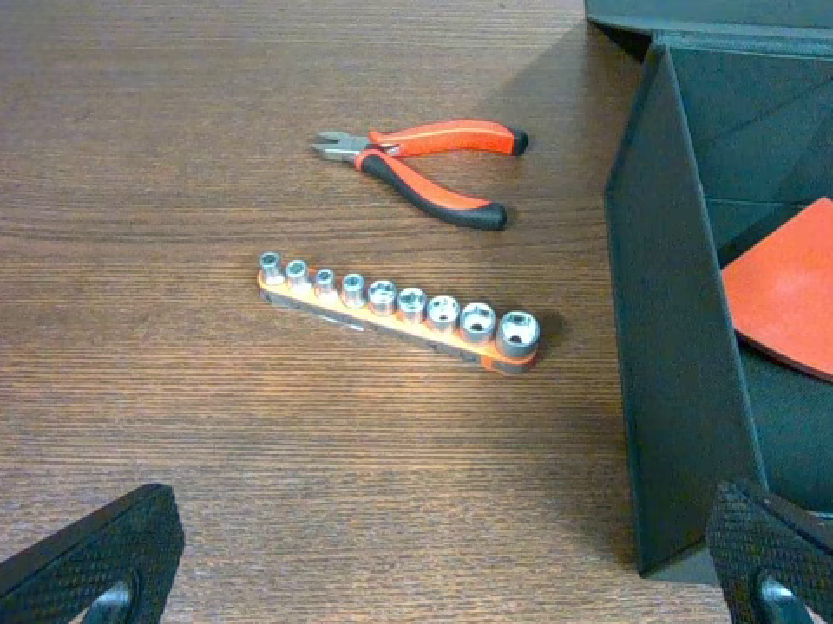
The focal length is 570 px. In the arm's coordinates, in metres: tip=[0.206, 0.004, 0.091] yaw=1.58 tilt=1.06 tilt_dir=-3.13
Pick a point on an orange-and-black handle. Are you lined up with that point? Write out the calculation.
Orange-and-black handle: pixel (469, 210)
Where the gripper would land if lowered vertically: (442, 600)
Offset right in the picture ≈ 0.009 m
Offset up in the picture ≈ 0.162 m
Picture right, in the arm's axes = (cos(yaw), sin(yaw)) = (cos(1.58), sin(1.58)) = (-0.009, 1.000)
Picture up, in the arm's axes = (-sin(yaw), cos(yaw)) = (-1.000, -0.009)
Move = offset right · picture right + offset up · picture up = 0.009 · (-0.009, 1.000) + 0.162 · (-1.000, -0.009) = (-0.162, 0.008) m
Goal = tip + move = (0.206, 0.004) + (-0.162, 0.008) = (0.044, 0.012) m
Distance to move = √((-0.162)² + 0.008²) = 0.162 m
Lined up (within 0.02 m)? 0.162 ≥ 0.02, so no
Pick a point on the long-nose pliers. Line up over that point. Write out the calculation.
Long-nose pliers: pixel (372, 153)
Where the gripper would land if lowered vertically: (442, 600)
Offset right in the picture ≈ -0.039 m
Offset up in the picture ≈ 0.200 m
Picture right, in the arm's axes = (cos(yaw), sin(yaw)) = (cos(1.58), sin(1.58)) = (-0.009, 1.000)
Picture up, in the arm's axes = (-sin(yaw), cos(yaw)) = (-1.000, -0.009)
Move = offset right · picture right + offset up · picture up = -0.039 · (-0.009, 1.000) + 0.200 · (-1.000, -0.009) = (-0.200, -0.041) m
Goal = tip + move = (0.206, 0.004) + (-0.200, -0.041) = (0.006, -0.037) m
Distance to move = √((-0.200)² + (-0.041)²) = 0.204 m
Lined up to begin with (within 0.02 m)? 0.204 ≥ 0.02, so no
